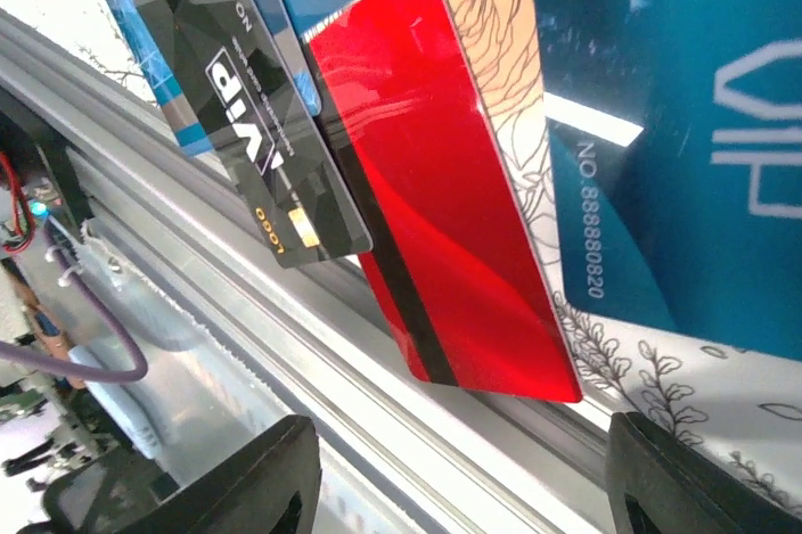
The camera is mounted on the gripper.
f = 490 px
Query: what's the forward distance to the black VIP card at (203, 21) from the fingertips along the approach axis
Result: The black VIP card at (203, 21): 2 in.
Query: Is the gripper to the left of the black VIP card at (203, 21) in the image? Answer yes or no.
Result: No
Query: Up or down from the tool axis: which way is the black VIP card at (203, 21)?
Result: You'd move up.
